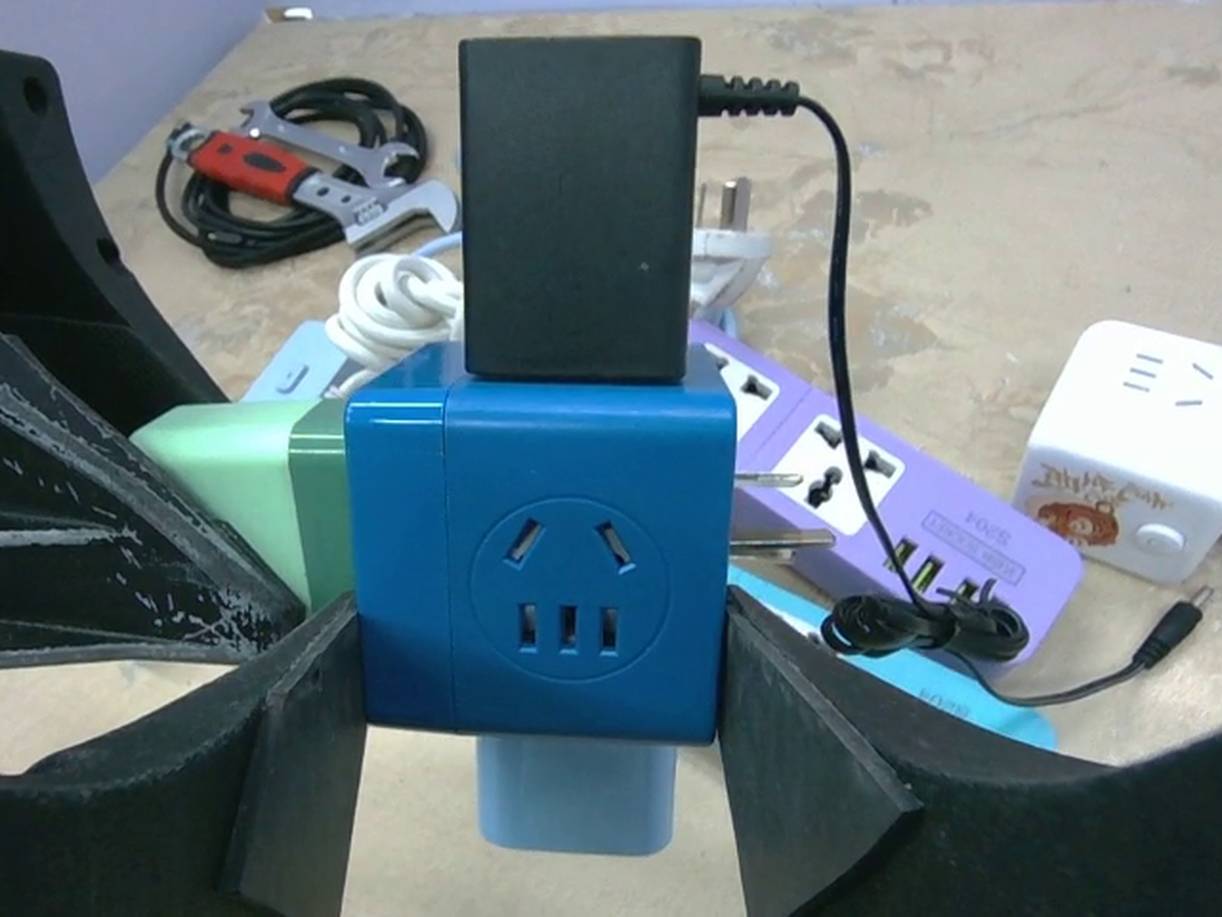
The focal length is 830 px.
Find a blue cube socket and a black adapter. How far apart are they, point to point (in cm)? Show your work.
Blue cube socket: pixel (541, 491), depth ≈ 12.3 cm
Black adapter: pixel (581, 113), depth ≈ 12.0 cm
Difference in the image plane ≈ 5.5 cm
Depth difference = 12.3 − 12.0 = 0.3 cm
Straight-line distance = √(difference in the image plane² + depth difference²) = √(5.5² + 0.3²) = 5.5 cm
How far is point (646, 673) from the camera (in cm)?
12.7
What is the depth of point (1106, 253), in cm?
35.5
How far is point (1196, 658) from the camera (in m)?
0.259
